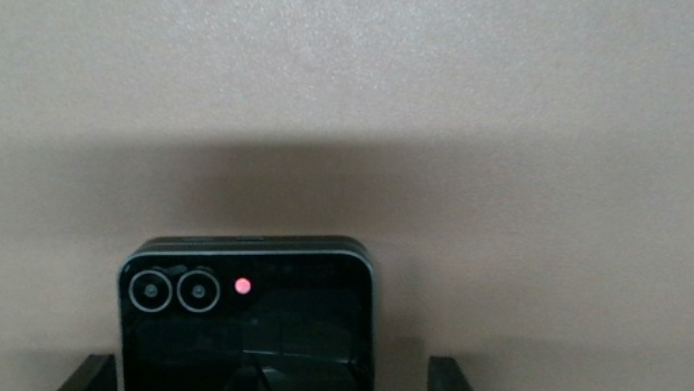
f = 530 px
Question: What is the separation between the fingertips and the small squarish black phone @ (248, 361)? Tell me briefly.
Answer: Measured from the fingertips, the small squarish black phone @ (248, 361) is 3.0 centimetres away.

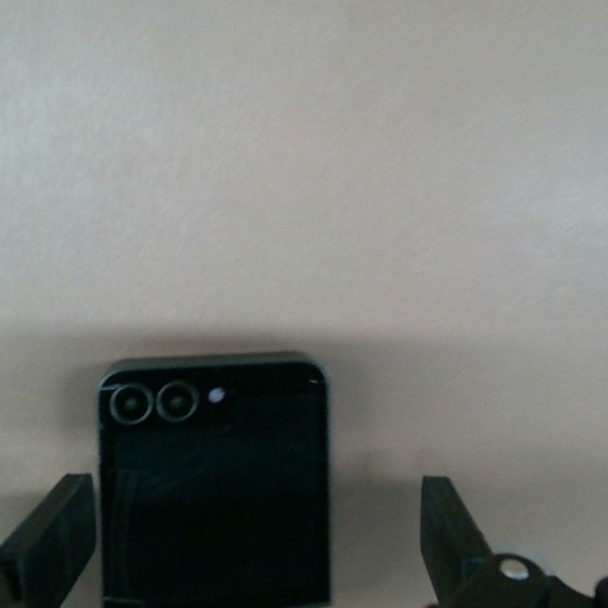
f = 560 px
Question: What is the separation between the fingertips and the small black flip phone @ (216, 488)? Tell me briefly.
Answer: Measured from the fingertips, the small black flip phone @ (216, 488) is 1.9 centimetres away.

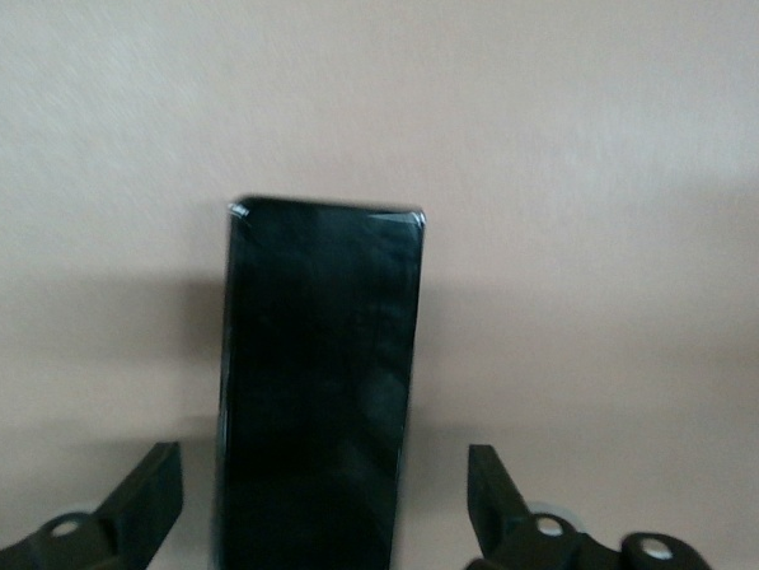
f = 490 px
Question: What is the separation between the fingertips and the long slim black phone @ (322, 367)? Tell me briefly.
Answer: Measured from the fingertips, the long slim black phone @ (322, 367) is 3.8 centimetres away.

